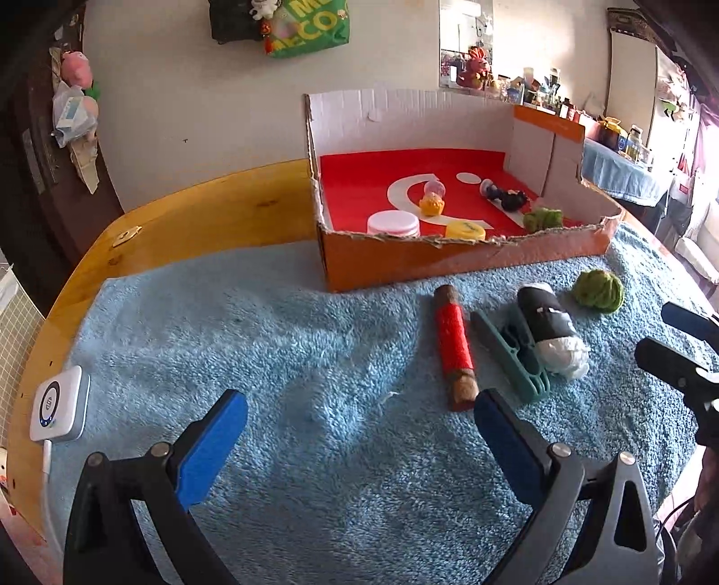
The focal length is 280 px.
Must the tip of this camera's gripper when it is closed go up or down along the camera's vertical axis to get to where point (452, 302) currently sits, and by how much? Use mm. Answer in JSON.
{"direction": "up", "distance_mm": 41}

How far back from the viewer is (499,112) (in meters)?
0.250

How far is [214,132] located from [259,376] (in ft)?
4.242

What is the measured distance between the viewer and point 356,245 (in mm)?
138

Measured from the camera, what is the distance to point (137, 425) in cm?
11.1

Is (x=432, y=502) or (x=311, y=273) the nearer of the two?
(x=432, y=502)

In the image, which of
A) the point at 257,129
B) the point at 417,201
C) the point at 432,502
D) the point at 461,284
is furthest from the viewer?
the point at 257,129

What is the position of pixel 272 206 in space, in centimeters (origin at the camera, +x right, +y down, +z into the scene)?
(-9.3, -11.2, 26.8)

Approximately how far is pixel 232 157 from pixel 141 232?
39.08 inches

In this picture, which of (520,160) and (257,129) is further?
(257,129)

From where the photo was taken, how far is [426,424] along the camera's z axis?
0.114 meters

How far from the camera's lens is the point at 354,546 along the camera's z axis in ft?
0.263

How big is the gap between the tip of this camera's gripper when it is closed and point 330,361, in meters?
0.019

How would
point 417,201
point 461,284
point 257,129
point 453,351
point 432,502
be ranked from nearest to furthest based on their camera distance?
1. point 432,502
2. point 453,351
3. point 461,284
4. point 417,201
5. point 257,129

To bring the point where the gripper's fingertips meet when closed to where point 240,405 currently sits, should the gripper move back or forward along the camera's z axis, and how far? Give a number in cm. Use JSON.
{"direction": "back", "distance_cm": 3.1}

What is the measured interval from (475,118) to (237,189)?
324 millimetres

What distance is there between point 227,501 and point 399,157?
13.68 inches

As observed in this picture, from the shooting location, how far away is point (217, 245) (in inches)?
8.92

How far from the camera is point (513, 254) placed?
0.159 meters

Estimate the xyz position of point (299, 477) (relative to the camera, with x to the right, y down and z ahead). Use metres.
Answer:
(-0.026, 0.070, 0.101)

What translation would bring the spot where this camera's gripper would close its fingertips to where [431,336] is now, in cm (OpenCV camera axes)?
(3.9, -2.2, 1.4)

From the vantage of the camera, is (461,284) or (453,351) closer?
(453,351)

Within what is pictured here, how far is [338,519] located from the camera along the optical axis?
88 mm

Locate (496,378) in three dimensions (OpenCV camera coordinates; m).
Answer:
(0.069, 0.033, 0.126)

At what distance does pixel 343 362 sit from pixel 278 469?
0.061 metres

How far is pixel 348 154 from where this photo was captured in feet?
0.906

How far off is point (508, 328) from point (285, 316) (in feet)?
0.419
